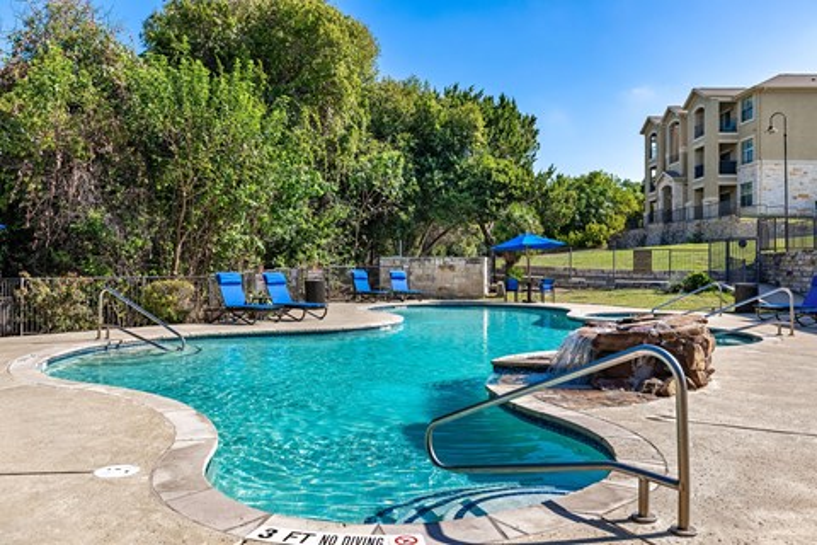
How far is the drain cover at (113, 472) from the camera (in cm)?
387.3
